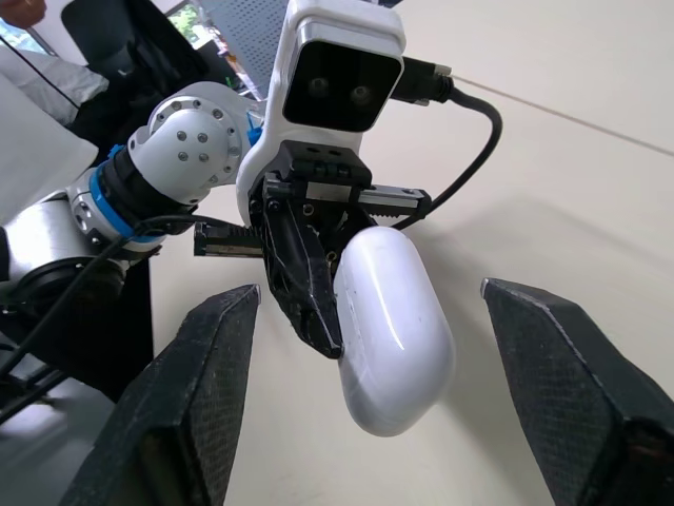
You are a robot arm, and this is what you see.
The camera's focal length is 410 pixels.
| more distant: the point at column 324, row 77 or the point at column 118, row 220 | the point at column 118, row 220 |
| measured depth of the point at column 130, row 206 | 10.7 inches |
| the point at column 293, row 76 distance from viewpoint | 6.0 inches |
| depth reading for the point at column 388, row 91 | 6.4 inches |
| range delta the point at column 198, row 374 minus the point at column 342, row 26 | -3.0 inches |
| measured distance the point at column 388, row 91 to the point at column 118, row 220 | 8.2 inches |
